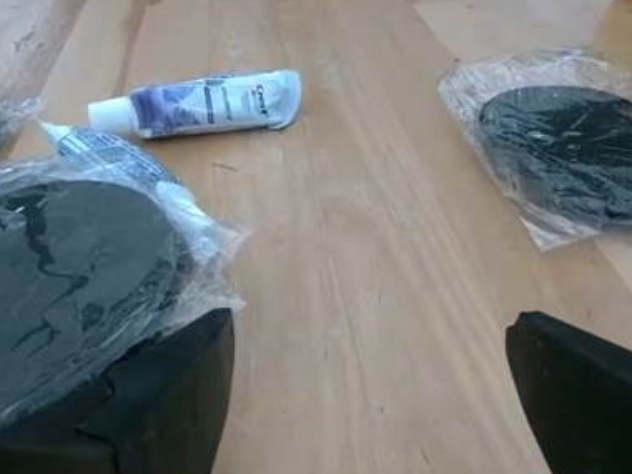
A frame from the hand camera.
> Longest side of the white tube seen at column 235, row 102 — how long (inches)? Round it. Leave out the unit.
4
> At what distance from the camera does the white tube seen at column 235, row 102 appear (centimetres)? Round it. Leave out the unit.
25
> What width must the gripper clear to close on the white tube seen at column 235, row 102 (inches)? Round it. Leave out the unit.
1
